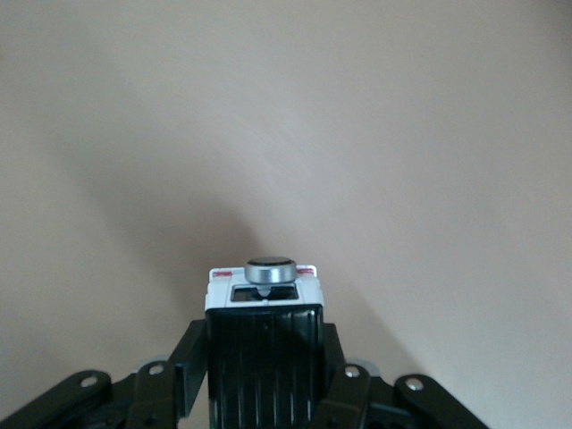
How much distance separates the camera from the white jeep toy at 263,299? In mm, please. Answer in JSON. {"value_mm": 138}
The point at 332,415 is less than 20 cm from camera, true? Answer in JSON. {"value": true}
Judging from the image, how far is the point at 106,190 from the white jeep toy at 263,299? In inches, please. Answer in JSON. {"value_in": 8.3}
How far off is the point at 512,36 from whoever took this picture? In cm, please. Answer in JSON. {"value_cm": 31.1}
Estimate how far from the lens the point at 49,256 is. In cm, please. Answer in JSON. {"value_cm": 28.6}
